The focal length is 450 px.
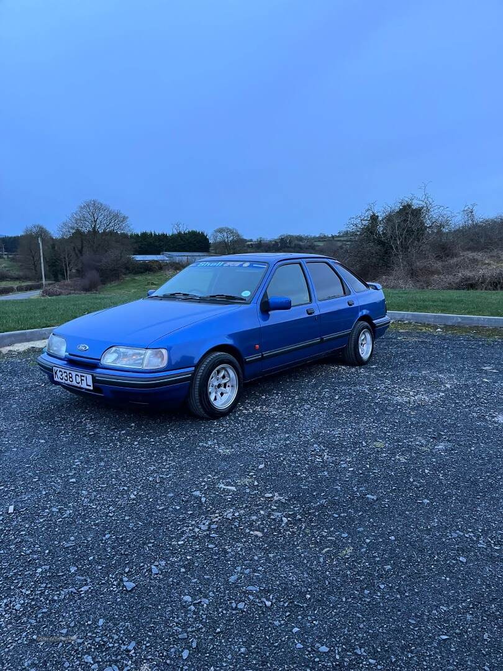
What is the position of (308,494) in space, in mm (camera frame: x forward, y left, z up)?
(2938, -371, -1040)

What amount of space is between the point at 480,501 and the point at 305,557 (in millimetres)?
1284

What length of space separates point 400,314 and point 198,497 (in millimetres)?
8069

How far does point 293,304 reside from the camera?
5.17 metres

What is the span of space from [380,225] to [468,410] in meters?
19.0

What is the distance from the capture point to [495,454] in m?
3.50

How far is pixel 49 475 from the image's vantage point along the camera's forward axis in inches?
126

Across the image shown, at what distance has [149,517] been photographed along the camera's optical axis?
8.86 feet

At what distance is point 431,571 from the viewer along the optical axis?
7.38 ft

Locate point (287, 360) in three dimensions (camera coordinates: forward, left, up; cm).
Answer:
(506, -40, -28)

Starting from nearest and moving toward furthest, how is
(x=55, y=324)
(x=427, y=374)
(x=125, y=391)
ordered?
(x=125, y=391) < (x=427, y=374) < (x=55, y=324)

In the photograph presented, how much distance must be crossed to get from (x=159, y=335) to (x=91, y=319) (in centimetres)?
107

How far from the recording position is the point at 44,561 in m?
2.33

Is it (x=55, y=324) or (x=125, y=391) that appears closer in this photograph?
(x=125, y=391)

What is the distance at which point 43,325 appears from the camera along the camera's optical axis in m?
8.60

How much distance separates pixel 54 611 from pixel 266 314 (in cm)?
328

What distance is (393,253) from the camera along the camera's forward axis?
21547 millimetres

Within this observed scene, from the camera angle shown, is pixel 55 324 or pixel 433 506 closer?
pixel 433 506

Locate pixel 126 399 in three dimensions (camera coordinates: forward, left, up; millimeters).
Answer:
(3826, 1064, -541)

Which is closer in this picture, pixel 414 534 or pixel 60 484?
pixel 414 534

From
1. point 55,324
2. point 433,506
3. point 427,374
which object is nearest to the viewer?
point 433,506

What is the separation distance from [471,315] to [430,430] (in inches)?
241

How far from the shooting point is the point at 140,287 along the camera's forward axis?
102 feet
